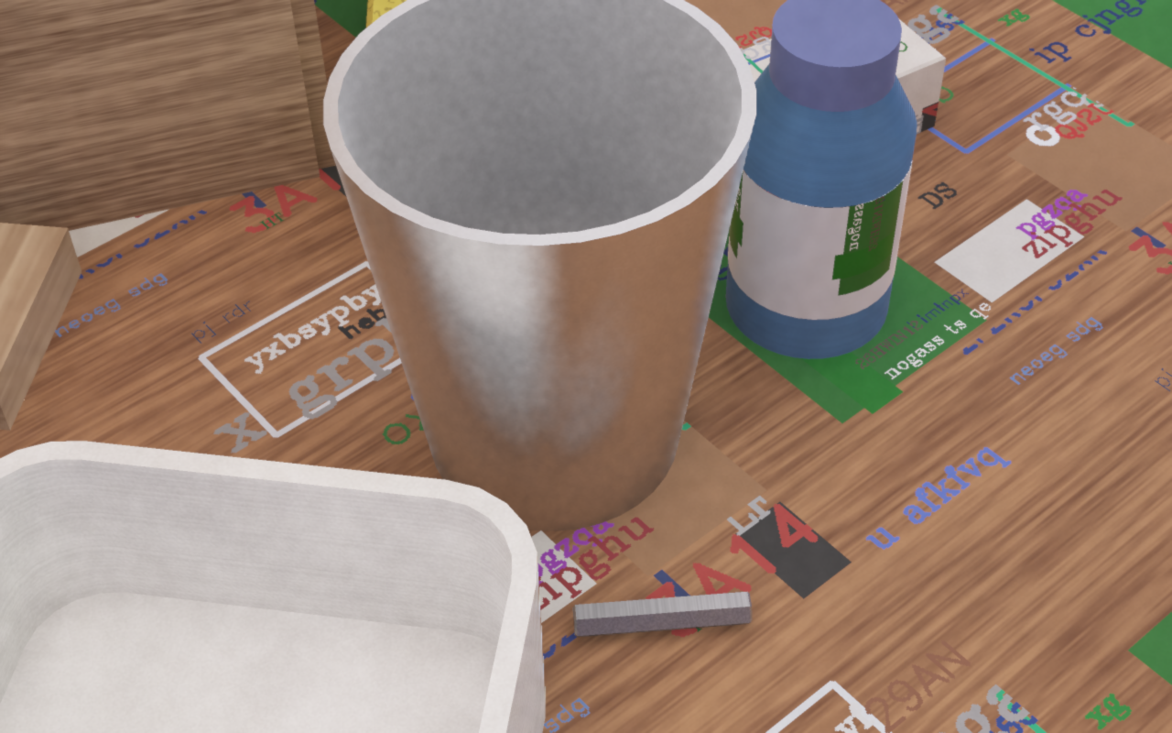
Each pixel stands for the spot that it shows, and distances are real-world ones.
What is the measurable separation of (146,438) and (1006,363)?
22.3 cm

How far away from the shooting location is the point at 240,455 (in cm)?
44.3

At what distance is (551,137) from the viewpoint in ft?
1.39

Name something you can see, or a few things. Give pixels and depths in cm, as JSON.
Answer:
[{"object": "bottle", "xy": [822, 181], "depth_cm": 41.7}]

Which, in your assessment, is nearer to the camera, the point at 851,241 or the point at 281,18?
the point at 851,241

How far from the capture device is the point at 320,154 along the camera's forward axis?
51.2 centimetres

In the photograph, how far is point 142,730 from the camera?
38.7cm

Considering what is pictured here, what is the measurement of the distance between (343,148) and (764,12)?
0.20 metres

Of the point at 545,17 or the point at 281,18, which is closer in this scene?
the point at 545,17

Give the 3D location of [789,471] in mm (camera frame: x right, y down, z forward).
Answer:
(51, 26, 437)

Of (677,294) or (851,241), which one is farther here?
(851,241)

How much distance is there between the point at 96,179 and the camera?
1.606 ft

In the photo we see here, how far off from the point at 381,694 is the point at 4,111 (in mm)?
191

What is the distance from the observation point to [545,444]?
1.292 feet

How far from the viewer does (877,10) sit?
41.4 centimetres

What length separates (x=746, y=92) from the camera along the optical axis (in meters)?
0.37

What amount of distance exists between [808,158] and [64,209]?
21.4 centimetres

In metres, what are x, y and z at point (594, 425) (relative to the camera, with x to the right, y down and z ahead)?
(0.002, 0.013, 0.390)
